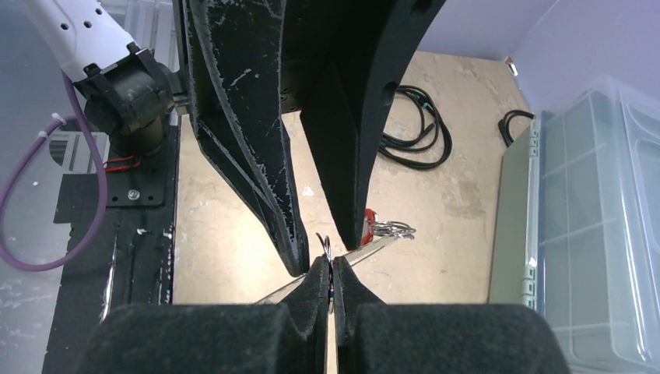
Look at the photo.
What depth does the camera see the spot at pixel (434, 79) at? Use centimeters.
70.4 centimeters.

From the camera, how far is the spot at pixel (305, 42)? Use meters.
0.121 meters.

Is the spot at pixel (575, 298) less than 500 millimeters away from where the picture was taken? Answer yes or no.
Yes.

